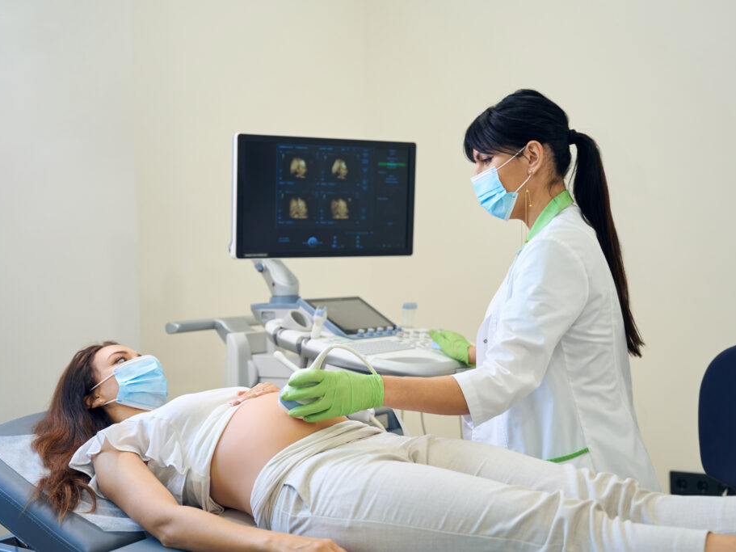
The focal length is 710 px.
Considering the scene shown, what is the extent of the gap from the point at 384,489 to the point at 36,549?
0.64 meters

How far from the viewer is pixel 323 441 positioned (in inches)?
53.7

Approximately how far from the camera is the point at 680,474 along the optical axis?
2.64m

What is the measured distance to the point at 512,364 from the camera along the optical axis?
1396mm

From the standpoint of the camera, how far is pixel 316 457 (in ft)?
4.24

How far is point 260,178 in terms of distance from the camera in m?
2.16

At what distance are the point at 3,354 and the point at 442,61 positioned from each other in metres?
2.16

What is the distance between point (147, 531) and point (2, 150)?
3.85 feet

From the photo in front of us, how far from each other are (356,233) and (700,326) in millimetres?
1298

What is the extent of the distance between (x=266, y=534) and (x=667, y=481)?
2.04 meters

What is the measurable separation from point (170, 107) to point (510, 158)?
1553 mm

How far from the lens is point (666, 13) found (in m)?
2.55

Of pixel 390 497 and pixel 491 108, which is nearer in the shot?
pixel 390 497

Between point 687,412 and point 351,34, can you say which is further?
point 351,34

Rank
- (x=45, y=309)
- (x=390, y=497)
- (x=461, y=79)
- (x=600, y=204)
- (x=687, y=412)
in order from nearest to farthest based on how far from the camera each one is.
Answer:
(x=390, y=497), (x=600, y=204), (x=45, y=309), (x=687, y=412), (x=461, y=79)

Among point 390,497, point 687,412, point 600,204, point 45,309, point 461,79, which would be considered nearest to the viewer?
point 390,497

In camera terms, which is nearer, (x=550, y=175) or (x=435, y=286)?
(x=550, y=175)

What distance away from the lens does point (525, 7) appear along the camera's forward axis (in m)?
2.89

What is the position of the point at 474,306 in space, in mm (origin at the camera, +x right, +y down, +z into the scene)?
(473, 136, 3147)

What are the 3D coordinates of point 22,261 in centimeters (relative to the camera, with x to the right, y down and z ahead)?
(-95, -4, 196)

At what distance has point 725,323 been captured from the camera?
2497 mm

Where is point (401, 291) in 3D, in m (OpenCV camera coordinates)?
(0.16, 0.07, 3.44)

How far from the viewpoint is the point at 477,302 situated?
314cm
